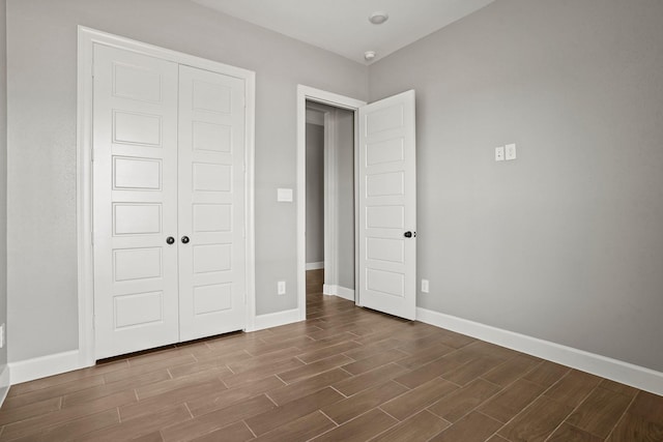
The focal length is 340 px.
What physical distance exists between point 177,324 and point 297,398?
1.39 meters

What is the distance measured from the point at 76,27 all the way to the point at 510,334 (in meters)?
4.10

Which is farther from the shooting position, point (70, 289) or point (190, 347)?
point (190, 347)

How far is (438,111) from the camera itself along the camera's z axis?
3.44 meters

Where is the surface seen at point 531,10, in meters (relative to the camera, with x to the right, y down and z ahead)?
(1.59, -1.67, 2.71)

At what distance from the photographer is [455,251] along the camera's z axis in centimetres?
331

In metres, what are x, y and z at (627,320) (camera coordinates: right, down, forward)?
(1.95, 0.66, 2.25)

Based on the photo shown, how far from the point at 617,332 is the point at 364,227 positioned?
7.99ft

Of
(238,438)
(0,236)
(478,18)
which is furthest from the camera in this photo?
(478,18)

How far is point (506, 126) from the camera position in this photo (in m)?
2.89

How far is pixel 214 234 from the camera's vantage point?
121 inches

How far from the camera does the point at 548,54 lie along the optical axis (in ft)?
8.61

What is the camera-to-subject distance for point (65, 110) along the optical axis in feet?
7.93

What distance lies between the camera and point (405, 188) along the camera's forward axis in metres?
3.54

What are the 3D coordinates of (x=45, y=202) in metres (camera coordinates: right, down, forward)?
(-1.98, -0.13, 2.36)

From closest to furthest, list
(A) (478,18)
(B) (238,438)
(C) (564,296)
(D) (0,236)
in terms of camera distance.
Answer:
1. (B) (238,438)
2. (D) (0,236)
3. (C) (564,296)
4. (A) (478,18)

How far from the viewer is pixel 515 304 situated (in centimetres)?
284

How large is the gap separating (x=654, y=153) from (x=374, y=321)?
260 cm

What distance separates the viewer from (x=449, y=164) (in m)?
3.34

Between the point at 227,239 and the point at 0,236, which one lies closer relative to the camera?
the point at 0,236

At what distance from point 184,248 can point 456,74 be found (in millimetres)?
2985

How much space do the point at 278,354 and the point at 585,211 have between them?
252 cm
